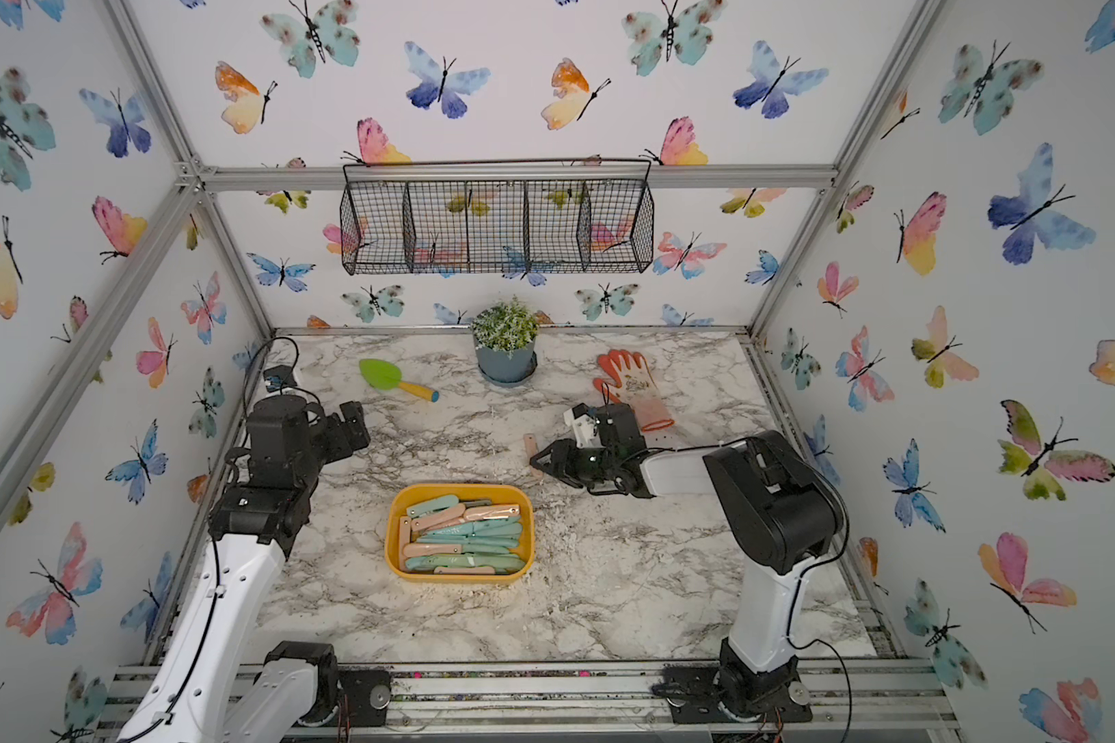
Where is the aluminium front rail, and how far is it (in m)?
(493, 695), 0.767 m
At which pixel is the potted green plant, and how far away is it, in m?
(505, 332), 1.010 m
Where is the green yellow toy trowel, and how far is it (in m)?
(383, 374), 1.161 m
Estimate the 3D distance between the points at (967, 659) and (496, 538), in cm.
68.9
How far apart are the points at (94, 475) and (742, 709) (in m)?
0.970
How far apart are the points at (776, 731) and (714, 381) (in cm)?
64.8
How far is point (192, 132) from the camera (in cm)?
90.1
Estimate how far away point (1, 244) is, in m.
0.621
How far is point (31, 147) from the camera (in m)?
0.654
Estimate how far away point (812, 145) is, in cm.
93.2
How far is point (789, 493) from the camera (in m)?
0.552
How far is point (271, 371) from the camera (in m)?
0.664
